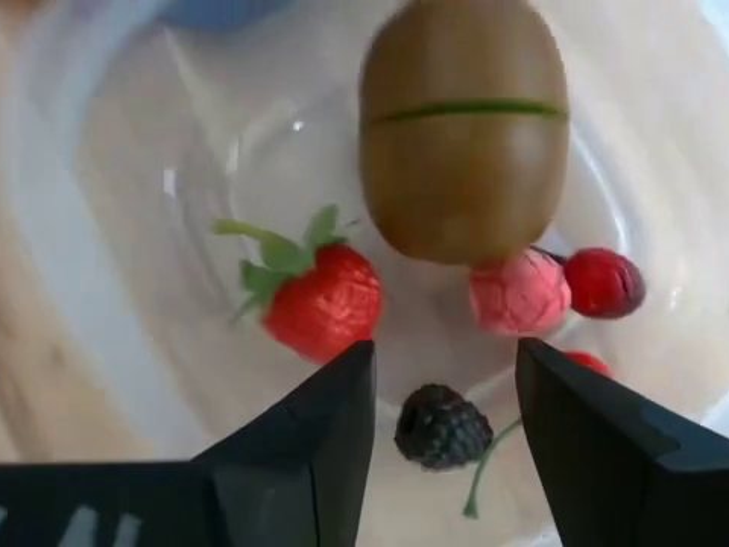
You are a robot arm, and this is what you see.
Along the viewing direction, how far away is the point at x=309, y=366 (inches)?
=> 6 in.
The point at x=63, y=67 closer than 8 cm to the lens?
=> no
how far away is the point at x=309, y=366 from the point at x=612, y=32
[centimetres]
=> Best guess: 15 cm.
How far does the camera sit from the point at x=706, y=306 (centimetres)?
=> Estimated at 15 cm.
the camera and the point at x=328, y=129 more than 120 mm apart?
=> yes
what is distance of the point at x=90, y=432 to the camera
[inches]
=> Around 6 in.
